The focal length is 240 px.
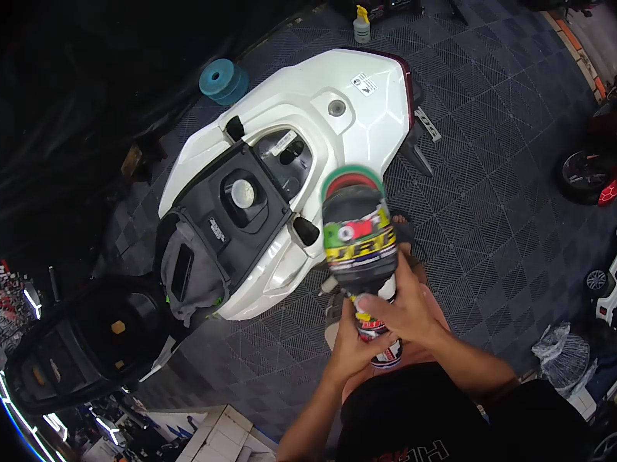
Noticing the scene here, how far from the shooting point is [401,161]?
1041 mm

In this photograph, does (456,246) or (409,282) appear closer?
(409,282)

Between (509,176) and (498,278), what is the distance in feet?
1.921

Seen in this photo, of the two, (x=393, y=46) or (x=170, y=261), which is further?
(x=393, y=46)

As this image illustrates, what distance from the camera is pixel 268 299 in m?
0.436

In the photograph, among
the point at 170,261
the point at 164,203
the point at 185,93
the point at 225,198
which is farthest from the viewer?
the point at 185,93

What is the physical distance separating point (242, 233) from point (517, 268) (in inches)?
57.28

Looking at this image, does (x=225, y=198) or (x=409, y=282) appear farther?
(x=225, y=198)

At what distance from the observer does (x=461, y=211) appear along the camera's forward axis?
1.032 metres

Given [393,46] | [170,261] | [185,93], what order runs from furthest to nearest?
[185,93]
[393,46]
[170,261]

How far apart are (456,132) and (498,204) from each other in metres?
0.455

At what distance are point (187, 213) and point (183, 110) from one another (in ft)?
3.503

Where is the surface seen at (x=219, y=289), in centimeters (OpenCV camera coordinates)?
(-25.7, 16.7, 63.6)

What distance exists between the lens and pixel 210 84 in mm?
994

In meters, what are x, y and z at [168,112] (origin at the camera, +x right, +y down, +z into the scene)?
(-0.857, -0.706, 1.116)

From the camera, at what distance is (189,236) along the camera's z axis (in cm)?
61.9

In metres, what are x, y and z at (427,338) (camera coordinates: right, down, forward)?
(0.144, 0.135, 0.243)

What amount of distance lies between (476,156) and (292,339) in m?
1.469

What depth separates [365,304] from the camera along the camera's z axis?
23.6 cm

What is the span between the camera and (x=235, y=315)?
0.548m

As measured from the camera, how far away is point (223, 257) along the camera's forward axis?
1.593 feet

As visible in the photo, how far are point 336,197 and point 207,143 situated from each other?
1.021ft

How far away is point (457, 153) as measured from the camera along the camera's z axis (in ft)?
3.215
